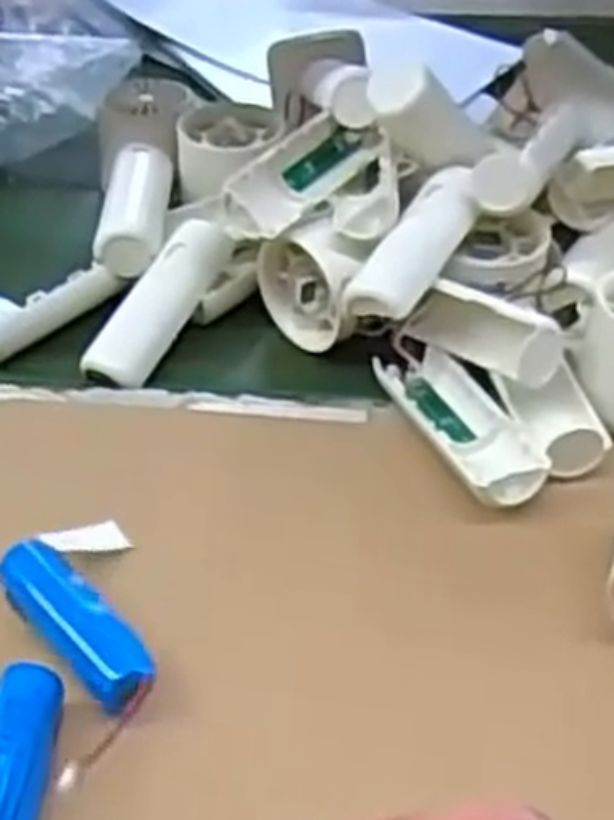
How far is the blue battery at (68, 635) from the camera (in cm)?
44.9
